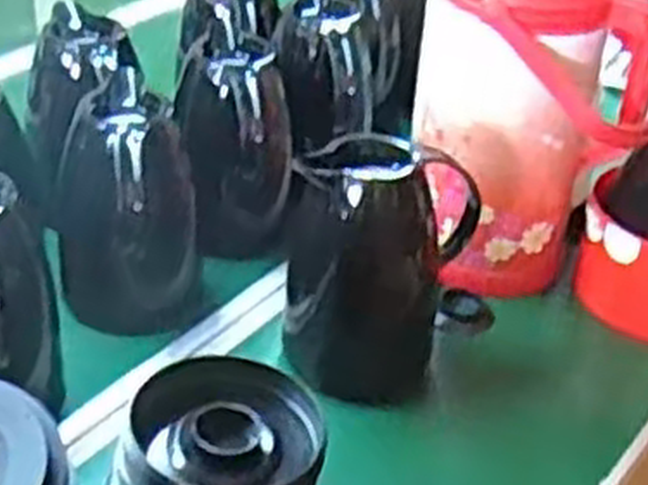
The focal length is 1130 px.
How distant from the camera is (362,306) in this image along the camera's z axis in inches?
36.03

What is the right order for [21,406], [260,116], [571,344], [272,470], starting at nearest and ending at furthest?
[21,406] < [272,470] < [260,116] < [571,344]

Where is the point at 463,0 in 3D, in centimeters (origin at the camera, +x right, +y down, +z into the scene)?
(12.1, -20.9, 96.7)

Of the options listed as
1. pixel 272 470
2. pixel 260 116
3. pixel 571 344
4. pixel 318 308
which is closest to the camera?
pixel 272 470

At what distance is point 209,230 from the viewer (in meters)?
1.088

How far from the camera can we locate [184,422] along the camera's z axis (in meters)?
0.705

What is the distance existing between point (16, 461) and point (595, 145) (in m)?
0.655

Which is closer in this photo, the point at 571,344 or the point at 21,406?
the point at 21,406

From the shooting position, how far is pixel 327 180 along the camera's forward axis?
879 mm

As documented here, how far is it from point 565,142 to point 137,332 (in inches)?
16.40

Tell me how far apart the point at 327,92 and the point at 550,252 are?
270 millimetres

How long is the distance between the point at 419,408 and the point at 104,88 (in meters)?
0.387

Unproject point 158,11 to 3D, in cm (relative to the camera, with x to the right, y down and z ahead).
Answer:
(-21.6, -30.2, 145.4)

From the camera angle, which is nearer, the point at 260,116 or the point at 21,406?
the point at 21,406

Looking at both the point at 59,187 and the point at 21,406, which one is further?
the point at 59,187

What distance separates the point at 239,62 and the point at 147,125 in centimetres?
14.1

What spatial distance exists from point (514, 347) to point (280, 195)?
290 millimetres

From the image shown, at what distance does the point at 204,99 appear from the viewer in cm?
107.2

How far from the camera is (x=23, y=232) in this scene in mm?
882

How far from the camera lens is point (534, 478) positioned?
90.6cm

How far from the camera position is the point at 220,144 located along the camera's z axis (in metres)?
1.076

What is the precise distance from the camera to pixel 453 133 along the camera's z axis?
102.7 cm

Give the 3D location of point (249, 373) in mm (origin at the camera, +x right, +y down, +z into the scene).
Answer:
(-48, 84, 727)
